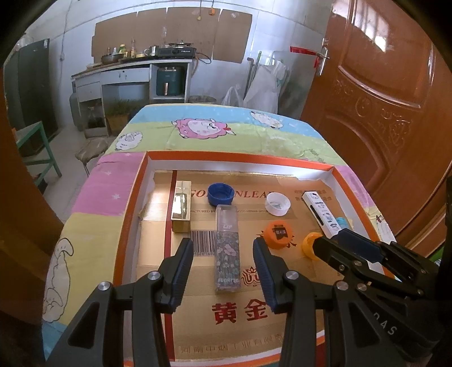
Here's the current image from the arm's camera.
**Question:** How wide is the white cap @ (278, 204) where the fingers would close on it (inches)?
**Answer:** Roughly 1.2 in.

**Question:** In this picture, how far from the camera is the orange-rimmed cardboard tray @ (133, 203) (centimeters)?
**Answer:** Roughly 15.6 cm.

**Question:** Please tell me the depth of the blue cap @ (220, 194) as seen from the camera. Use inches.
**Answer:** Roughly 7.9 in.

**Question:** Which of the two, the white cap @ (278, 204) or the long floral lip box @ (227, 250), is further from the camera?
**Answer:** The white cap.

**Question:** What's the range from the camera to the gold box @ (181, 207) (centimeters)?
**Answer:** Roughly 16.2 cm.

